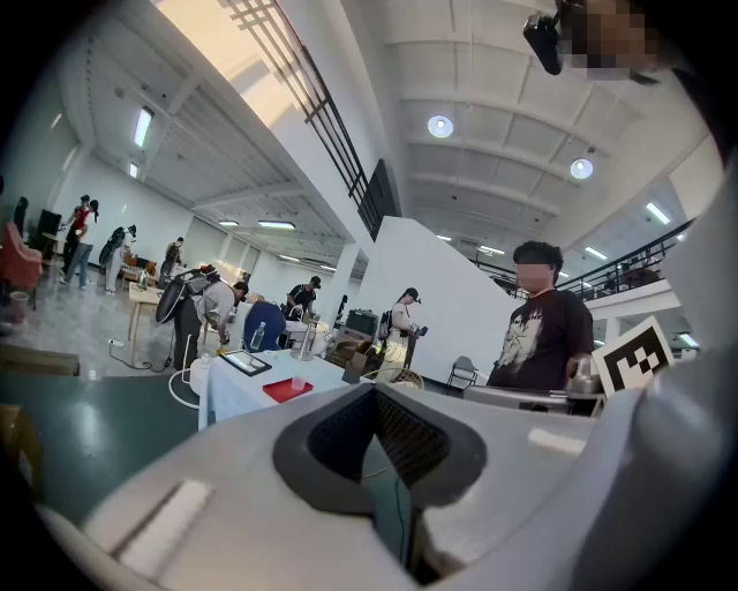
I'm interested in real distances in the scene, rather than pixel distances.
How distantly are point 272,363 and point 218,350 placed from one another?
1.700m

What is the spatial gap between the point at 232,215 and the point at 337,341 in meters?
4.815

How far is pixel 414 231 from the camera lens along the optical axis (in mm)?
3978

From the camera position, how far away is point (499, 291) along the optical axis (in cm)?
329.7

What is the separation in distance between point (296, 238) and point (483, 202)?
5848mm

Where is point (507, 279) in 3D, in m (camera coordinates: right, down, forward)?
(4.278, -0.556, 4.623)

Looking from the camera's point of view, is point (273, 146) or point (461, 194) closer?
point (273, 146)

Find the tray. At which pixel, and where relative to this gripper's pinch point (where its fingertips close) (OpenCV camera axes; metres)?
[284,390], offset (-0.346, 0.310, 0.481)

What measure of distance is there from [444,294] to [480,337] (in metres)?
1.184

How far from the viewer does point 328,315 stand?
3.152 metres

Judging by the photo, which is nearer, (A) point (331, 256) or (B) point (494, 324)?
(B) point (494, 324)

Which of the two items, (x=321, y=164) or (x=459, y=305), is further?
(x=459, y=305)

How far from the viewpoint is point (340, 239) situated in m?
3.950

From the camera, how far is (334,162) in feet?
7.453

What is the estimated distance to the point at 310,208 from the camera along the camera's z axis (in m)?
2.931

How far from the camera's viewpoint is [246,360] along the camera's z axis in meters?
0.664

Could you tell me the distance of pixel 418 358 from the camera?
11.282 feet

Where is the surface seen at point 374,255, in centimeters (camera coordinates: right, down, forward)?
(7.5, -101.1, 411.9)
